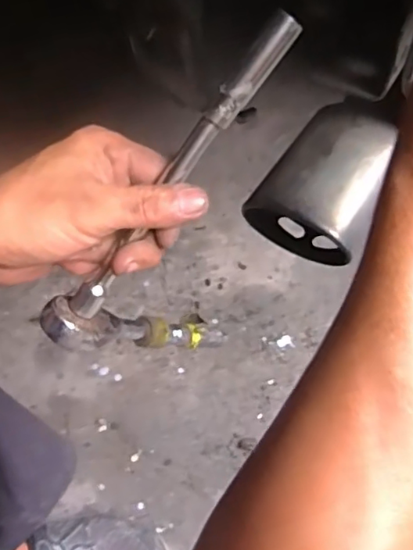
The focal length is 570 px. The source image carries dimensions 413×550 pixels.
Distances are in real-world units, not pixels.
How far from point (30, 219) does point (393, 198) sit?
172 millimetres

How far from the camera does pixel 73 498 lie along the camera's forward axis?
74.1cm

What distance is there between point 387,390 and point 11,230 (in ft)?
0.625

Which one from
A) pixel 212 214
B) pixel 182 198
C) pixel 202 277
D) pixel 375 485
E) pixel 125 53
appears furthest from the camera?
pixel 125 53

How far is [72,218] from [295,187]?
0.705ft

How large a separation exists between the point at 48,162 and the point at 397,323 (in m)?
0.190

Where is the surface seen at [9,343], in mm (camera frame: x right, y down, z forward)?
(-302, 105, 875)

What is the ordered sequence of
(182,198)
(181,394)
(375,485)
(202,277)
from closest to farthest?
1. (375,485)
2. (182,198)
3. (181,394)
4. (202,277)

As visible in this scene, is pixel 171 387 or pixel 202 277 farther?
pixel 202 277

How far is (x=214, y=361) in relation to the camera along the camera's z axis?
842 millimetres

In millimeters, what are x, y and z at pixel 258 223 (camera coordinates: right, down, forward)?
(45, -45, 496)

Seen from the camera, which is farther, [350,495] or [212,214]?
[212,214]

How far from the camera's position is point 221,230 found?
0.998 m

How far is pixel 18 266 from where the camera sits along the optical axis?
0.305 meters

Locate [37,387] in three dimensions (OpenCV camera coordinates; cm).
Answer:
(-24.6, 16.3, 83.1)

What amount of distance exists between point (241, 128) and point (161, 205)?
2.868 feet

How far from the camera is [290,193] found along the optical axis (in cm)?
44.4

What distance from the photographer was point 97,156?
0.306 m

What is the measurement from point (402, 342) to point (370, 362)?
0.046 feet

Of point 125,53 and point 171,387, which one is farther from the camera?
point 125,53

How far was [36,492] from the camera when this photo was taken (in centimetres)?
55.2

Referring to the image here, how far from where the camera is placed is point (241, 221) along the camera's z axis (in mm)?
1007

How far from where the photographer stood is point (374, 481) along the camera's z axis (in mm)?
204
